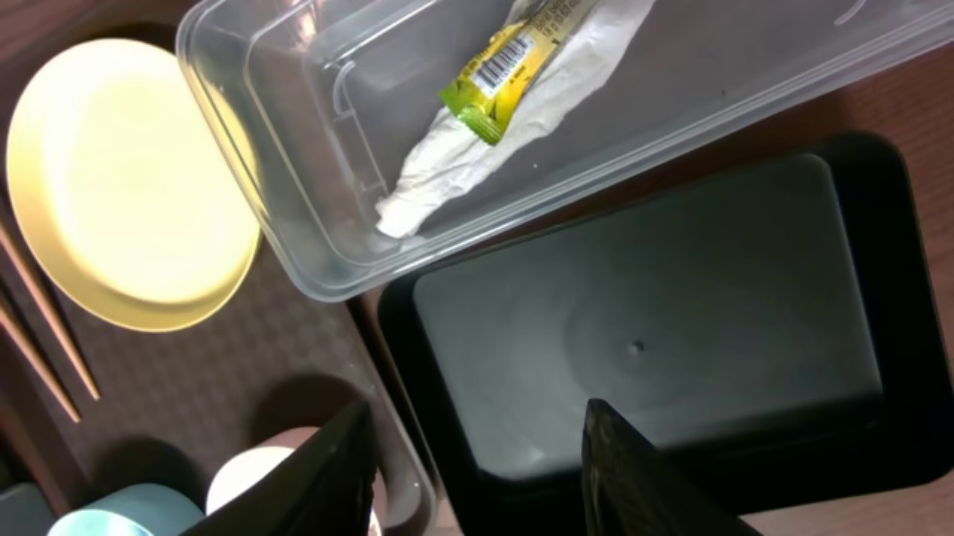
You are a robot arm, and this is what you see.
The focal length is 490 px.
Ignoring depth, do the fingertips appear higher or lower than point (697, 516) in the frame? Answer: higher
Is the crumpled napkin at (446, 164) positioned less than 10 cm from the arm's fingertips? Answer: no
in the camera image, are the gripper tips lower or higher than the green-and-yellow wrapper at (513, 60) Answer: lower
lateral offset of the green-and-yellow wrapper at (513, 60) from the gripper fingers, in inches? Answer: right: 0.7 in
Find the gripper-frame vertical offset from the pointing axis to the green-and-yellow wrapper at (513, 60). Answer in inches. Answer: up: 2.6 in
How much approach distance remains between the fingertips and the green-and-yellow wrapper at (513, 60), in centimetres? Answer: around 17.8 cm
